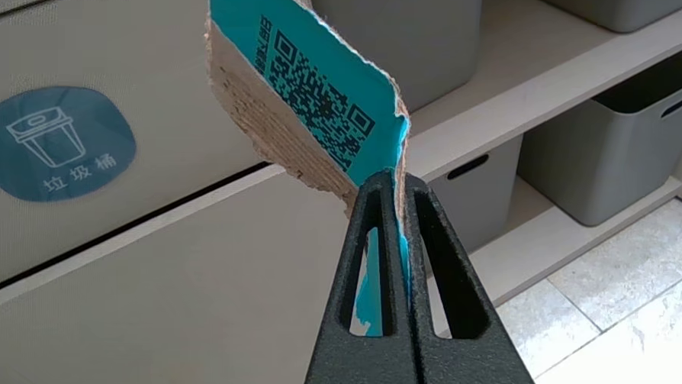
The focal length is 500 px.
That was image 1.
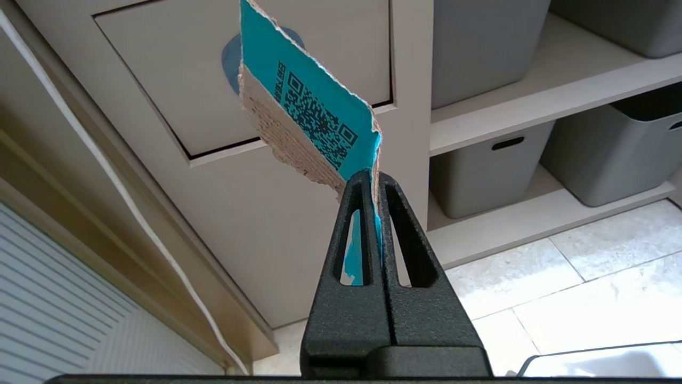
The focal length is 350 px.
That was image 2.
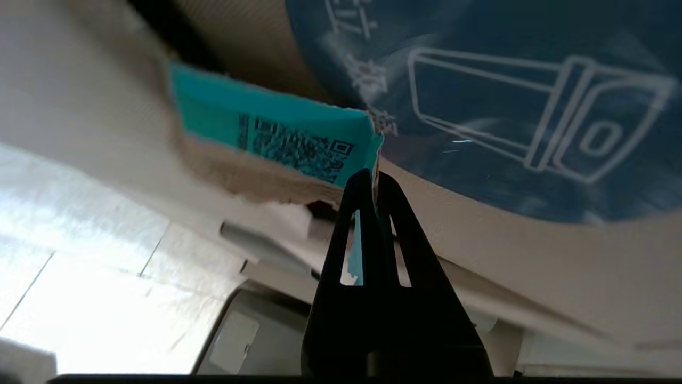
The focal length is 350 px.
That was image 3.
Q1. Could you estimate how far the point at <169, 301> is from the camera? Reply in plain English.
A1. The depth is 0.899 metres.

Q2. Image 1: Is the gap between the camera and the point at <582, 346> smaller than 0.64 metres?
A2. no

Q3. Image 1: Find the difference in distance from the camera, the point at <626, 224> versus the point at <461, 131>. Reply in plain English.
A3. I'd say 0.352 metres.

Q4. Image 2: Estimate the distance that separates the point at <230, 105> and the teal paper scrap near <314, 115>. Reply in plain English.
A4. They're about 0.347 metres apart.

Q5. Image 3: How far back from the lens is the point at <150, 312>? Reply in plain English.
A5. Depth: 0.854 metres.

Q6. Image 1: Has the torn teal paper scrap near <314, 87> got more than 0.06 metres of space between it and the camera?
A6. yes

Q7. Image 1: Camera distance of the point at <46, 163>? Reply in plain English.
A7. I'd estimate 0.364 metres.

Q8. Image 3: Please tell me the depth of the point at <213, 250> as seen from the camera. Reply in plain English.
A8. 1.005 metres or so.

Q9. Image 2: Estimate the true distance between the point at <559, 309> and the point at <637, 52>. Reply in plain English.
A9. Straight line: 0.573 metres.

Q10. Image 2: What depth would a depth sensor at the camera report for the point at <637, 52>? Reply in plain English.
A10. 0.686 metres.

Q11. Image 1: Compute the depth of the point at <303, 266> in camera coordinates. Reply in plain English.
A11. Depth: 0.555 metres.

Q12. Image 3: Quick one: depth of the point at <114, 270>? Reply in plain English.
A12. Maybe 0.740 metres.

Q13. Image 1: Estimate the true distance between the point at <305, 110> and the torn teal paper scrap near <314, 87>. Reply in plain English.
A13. Somewhere around 0.010 metres.

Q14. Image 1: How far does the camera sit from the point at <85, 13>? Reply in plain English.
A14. Depth: 0.318 metres.

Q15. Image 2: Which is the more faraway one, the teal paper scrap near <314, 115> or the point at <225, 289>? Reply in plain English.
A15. The point at <225, 289>.

